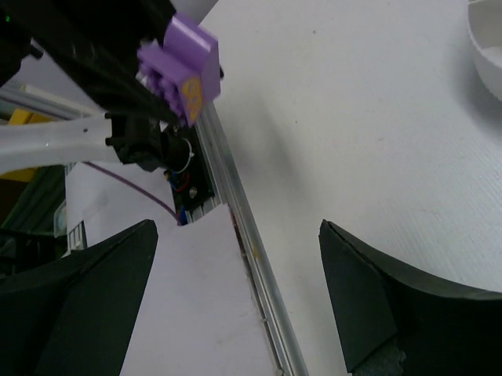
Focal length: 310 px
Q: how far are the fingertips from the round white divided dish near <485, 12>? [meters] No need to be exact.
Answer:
about 0.25 m
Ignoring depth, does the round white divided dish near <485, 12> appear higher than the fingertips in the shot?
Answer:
yes
